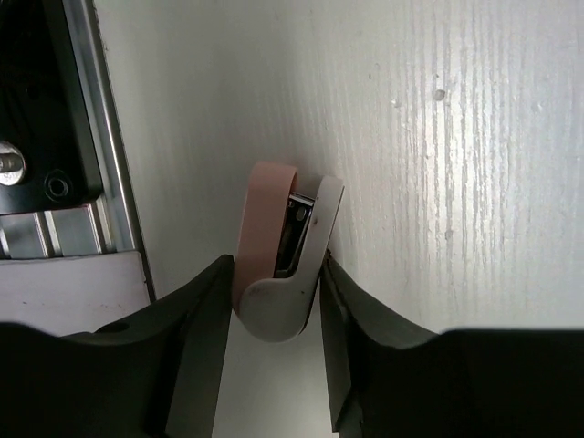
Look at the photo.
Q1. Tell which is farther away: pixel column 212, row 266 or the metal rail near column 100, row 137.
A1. the metal rail near column 100, row 137

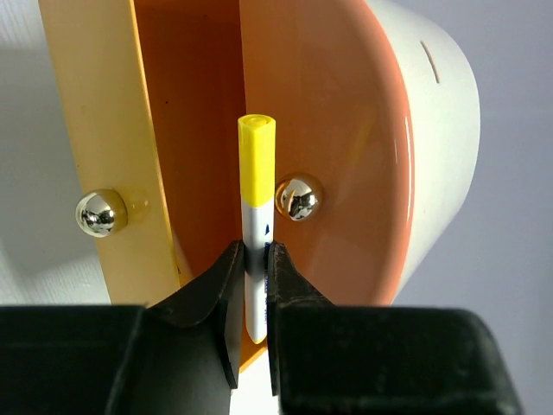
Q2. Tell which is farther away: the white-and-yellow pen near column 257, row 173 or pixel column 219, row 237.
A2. pixel column 219, row 237

